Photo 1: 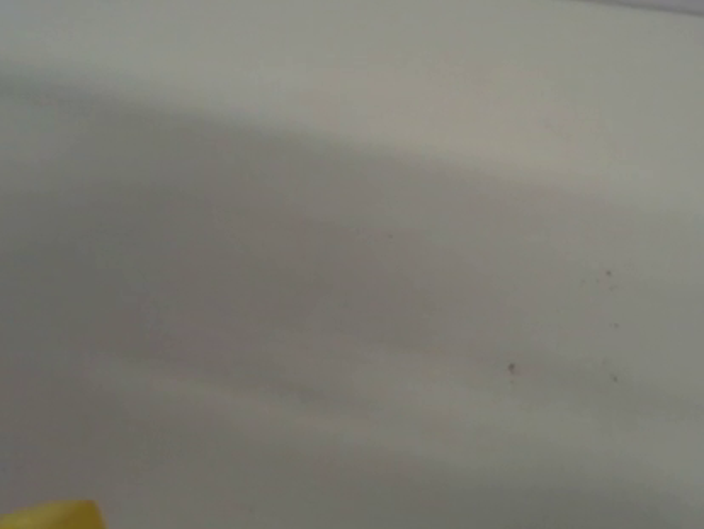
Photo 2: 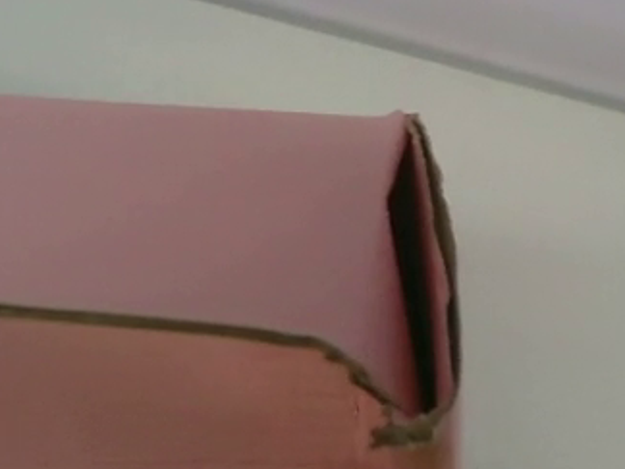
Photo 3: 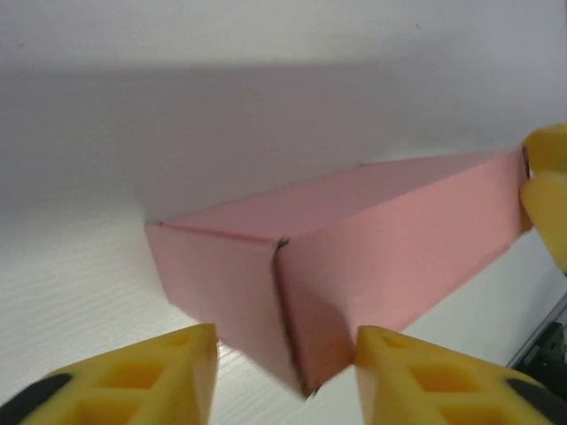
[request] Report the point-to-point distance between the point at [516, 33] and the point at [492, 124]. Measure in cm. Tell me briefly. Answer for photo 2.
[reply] Just about 6.6 centimeters.
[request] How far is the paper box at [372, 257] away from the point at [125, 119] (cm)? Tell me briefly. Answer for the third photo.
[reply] Close to 11.9 centimeters.
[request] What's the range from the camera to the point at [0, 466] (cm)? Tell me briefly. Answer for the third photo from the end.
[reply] Depth: 27.2 centimeters.
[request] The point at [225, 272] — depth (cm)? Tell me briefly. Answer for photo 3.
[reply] Approximately 10.8 centimeters.
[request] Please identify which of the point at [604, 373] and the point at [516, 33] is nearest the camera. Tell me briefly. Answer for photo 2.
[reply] the point at [604, 373]
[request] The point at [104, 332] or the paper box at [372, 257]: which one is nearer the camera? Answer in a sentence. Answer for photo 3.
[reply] The paper box at [372, 257] is closer.
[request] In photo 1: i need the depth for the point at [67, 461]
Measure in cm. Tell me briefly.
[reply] Roughly 27.1 centimeters from the viewpoint.
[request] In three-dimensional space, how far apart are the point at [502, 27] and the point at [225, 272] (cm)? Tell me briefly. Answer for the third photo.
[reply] Around 42.0 centimeters, point to point.
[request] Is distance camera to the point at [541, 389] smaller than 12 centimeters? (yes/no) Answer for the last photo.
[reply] yes
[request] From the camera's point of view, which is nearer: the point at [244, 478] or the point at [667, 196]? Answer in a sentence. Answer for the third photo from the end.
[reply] The point at [244, 478] is nearer.
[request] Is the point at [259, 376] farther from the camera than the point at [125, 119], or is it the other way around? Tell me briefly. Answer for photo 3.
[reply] Looks like the point at [259, 376].
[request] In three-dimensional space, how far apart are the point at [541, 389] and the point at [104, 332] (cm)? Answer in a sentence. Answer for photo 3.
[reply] It's about 15.0 centimeters.
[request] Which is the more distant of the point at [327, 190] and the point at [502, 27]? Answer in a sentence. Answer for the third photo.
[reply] The point at [502, 27] sits farther back.
